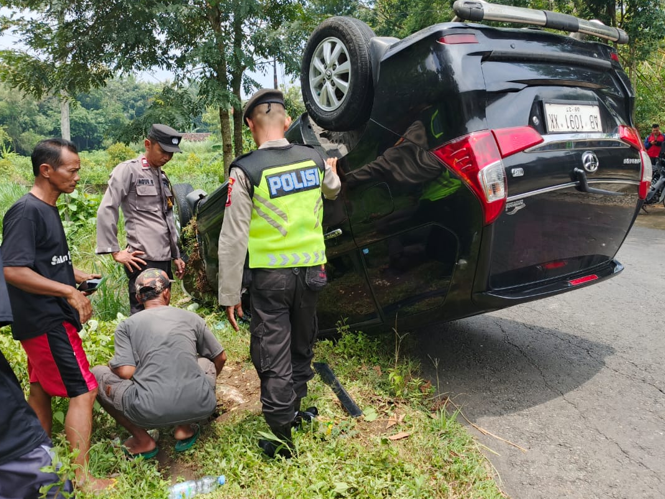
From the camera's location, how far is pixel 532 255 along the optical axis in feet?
9.06

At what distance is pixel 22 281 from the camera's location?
95.9 inches

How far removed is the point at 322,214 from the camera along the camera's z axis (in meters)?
2.94

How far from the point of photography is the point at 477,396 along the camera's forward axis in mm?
3106

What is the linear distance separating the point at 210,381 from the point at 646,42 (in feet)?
50.8

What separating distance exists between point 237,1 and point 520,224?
347 inches

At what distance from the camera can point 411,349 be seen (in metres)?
3.71

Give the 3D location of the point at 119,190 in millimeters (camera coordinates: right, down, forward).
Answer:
(-1523, -423, 3774)

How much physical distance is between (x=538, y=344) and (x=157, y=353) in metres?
2.59

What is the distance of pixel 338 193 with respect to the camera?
10.2 ft

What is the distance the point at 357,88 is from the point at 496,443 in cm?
206

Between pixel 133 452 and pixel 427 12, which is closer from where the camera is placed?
pixel 133 452

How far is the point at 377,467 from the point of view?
238cm

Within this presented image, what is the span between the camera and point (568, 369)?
132 inches

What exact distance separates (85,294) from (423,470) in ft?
6.80

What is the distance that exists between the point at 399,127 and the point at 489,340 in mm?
1884

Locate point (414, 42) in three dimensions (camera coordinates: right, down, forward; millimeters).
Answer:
(422, -1062, 2658)

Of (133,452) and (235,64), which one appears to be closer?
(133,452)

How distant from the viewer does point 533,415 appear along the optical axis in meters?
2.87

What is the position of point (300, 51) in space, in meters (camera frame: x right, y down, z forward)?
(-0.62, -3.87, 10.19)

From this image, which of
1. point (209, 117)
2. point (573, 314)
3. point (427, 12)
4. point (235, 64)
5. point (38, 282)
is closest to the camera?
point (38, 282)

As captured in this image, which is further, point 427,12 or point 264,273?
point 427,12

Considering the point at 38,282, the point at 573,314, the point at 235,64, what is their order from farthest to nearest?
1. the point at 235,64
2. the point at 573,314
3. the point at 38,282
